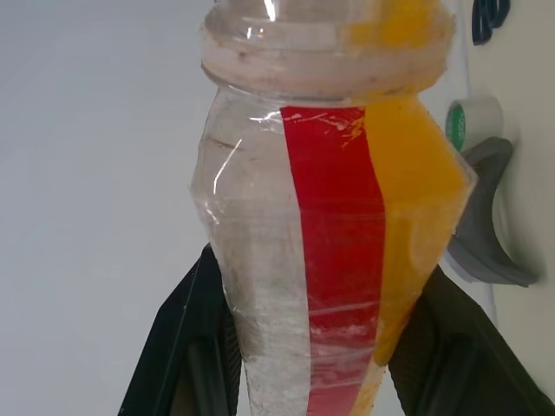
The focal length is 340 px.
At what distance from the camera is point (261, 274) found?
0.201 feet

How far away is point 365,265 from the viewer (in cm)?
5.8

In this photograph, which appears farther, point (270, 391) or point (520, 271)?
point (520, 271)

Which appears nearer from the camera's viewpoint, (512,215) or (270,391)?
(270,391)

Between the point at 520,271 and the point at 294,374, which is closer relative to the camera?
the point at 294,374

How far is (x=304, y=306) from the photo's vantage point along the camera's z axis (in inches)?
2.47

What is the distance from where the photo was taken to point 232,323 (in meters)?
0.069

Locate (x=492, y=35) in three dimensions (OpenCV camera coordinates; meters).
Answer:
(0.300, -0.245, 0.480)

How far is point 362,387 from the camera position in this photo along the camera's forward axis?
0.080 meters

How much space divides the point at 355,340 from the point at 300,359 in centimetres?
1.3

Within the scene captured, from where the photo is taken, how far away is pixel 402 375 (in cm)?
7.1

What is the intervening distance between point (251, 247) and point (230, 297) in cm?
1.4

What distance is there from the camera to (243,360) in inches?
3.02

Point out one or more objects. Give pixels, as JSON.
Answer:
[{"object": "red label strip", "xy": [335, 224]}]

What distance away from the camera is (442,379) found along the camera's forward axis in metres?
0.063

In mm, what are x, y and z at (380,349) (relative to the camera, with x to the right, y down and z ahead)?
(21, 29, 71)
